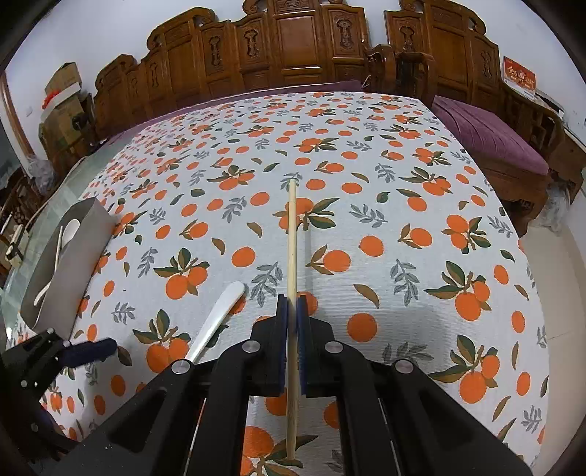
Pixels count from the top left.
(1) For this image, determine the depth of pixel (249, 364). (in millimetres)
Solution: about 72 millimetres
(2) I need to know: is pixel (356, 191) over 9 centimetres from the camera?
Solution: yep
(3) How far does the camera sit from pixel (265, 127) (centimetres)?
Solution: about 35.7 centimetres
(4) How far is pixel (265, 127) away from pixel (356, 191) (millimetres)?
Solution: about 234 millimetres
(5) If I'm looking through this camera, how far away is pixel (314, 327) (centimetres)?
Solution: about 9.5 centimetres
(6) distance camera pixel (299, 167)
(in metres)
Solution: about 0.263 metres
